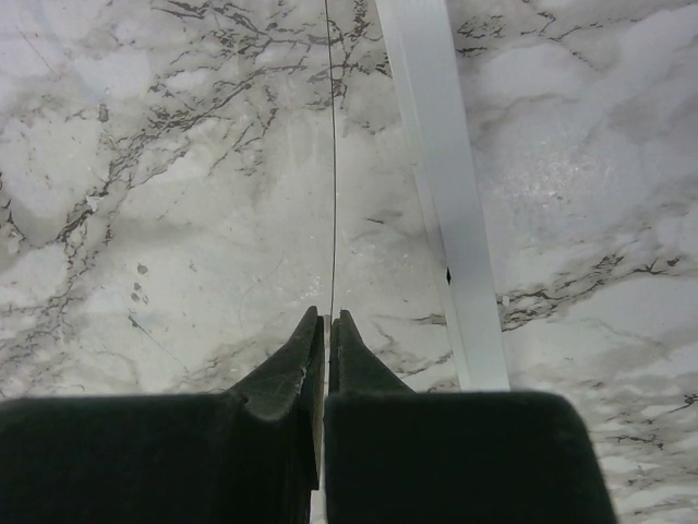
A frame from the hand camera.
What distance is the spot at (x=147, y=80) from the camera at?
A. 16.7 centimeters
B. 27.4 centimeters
A
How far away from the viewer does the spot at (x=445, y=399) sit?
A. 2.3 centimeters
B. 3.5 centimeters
B
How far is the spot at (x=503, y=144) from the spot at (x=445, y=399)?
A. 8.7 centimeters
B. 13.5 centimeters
B
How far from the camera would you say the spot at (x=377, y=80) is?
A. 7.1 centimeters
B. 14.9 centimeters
B
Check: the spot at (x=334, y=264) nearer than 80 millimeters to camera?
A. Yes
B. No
B
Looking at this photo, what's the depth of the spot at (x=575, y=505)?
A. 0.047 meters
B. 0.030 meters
B
